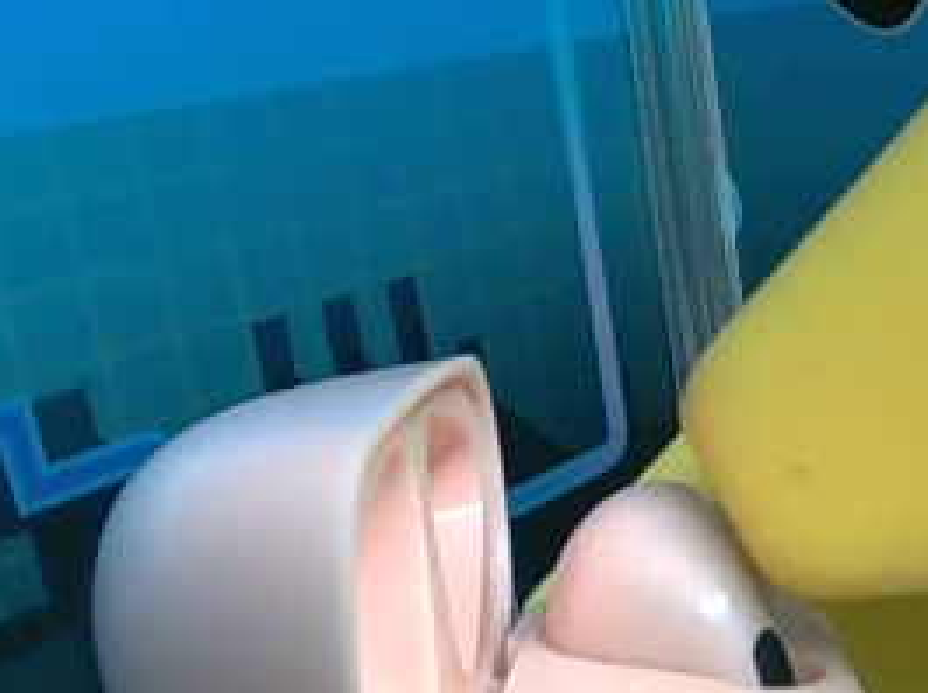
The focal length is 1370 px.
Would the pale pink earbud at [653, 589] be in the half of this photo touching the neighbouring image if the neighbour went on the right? yes
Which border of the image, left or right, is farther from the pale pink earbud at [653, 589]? left
